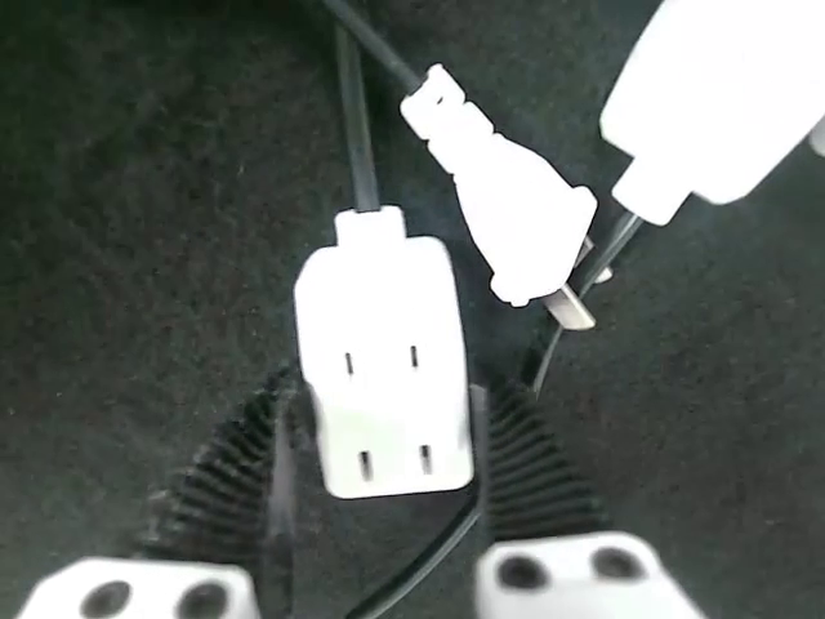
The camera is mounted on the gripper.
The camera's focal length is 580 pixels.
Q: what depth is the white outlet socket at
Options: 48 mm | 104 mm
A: 104 mm
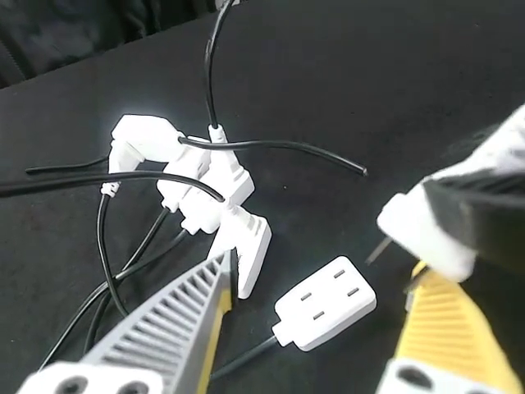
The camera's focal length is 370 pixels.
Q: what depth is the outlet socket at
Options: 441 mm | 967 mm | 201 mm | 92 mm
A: 201 mm
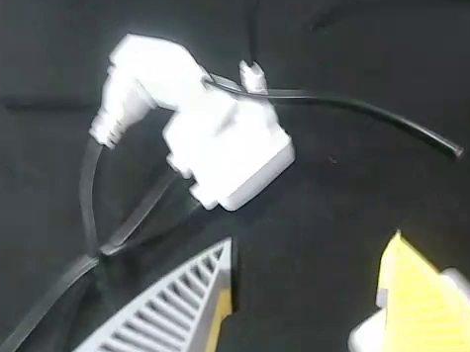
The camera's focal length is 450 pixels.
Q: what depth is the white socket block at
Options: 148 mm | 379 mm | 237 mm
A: 237 mm
